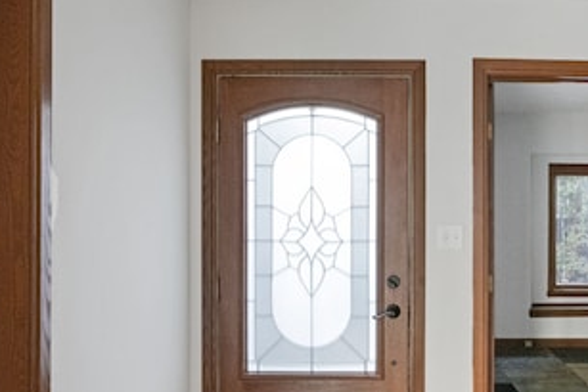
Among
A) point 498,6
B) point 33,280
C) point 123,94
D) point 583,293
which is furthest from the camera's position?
point 583,293

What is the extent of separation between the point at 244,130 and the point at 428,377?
151cm

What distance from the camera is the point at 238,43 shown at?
3.40 m

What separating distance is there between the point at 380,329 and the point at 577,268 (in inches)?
176

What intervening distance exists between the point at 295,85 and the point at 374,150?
1.64 feet

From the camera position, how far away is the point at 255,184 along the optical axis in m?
3.41

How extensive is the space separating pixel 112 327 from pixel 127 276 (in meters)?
0.22

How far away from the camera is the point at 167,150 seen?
3115 mm

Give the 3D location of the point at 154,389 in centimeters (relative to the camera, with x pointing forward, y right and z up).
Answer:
(292, -57, -81)

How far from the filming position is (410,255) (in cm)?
324

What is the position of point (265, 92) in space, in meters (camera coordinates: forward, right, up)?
(3.39, -0.13, 0.51)

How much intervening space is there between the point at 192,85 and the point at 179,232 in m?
0.73

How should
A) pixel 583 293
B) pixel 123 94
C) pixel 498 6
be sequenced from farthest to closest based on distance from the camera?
pixel 583 293 > pixel 498 6 > pixel 123 94

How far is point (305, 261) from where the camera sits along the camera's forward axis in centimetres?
336

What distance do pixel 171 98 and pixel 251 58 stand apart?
1.53ft

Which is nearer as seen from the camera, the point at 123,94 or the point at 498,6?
the point at 123,94

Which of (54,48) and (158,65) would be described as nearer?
(54,48)

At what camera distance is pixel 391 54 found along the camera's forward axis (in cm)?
327

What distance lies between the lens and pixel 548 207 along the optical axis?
22.6ft

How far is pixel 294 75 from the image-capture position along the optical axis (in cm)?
336

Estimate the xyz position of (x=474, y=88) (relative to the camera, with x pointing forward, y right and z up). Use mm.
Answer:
(3200, 880, 524)

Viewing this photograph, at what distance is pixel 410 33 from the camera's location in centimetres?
326

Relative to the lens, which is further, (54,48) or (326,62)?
(326,62)
